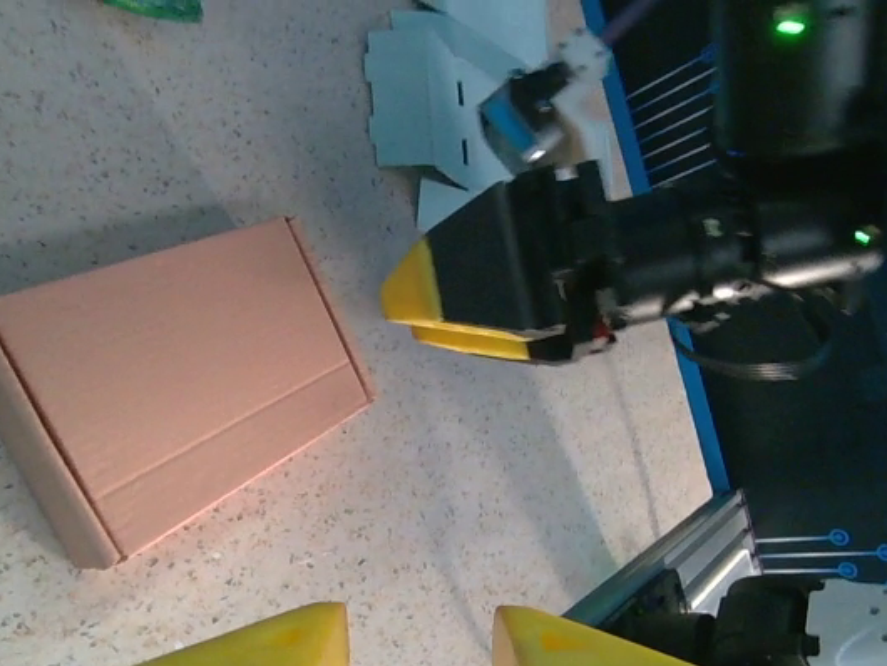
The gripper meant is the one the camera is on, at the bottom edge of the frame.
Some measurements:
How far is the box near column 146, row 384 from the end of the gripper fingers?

0.194 m

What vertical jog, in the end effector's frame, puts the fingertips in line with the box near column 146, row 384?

down by 0.036 m

